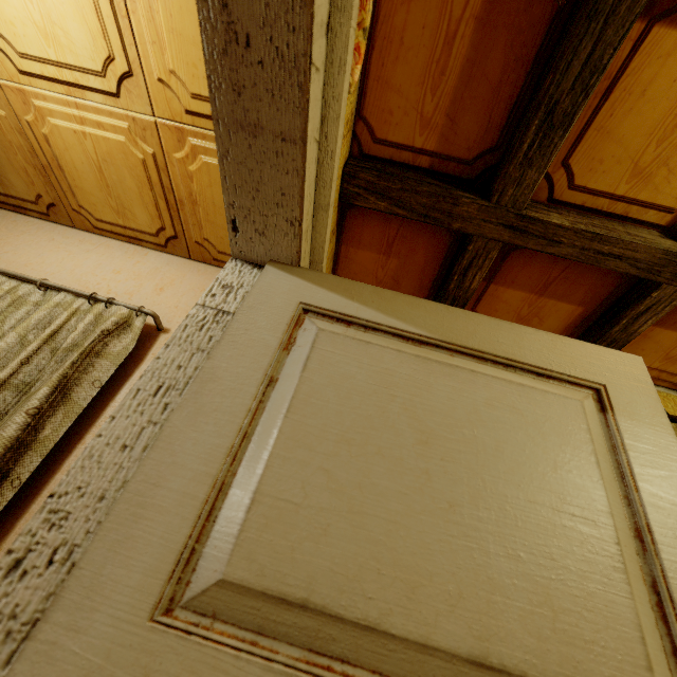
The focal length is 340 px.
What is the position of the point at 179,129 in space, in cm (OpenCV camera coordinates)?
(-76, -100, 162)

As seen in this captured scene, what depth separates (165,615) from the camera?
0.50 metres

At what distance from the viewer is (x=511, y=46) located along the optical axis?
1.14 meters

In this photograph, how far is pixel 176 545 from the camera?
0.55 metres

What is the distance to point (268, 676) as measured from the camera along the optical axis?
47 cm

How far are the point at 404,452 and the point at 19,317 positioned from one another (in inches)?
81.5

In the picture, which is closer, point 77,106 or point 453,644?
point 453,644

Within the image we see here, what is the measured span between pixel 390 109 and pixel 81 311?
176 centimetres

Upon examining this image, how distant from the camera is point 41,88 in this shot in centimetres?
164

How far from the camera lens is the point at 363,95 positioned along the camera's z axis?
1344 millimetres

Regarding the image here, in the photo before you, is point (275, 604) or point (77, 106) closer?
point (275, 604)

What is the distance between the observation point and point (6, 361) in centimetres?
154

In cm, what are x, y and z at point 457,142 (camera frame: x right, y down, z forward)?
(49, -80, 138)

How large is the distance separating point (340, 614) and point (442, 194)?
144 centimetres

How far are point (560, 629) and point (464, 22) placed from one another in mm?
1625

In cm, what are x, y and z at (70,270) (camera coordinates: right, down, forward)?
(-163, -41, 205)

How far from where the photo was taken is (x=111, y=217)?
2.14 metres

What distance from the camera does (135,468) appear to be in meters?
0.64

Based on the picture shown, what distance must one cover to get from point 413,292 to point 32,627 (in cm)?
188

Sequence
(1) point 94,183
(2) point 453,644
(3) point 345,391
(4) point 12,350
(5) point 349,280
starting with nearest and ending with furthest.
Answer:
(2) point 453,644 → (3) point 345,391 → (5) point 349,280 → (4) point 12,350 → (1) point 94,183

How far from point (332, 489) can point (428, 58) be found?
145 centimetres

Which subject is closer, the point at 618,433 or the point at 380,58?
the point at 618,433

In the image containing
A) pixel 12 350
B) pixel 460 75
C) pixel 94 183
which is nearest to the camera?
pixel 460 75
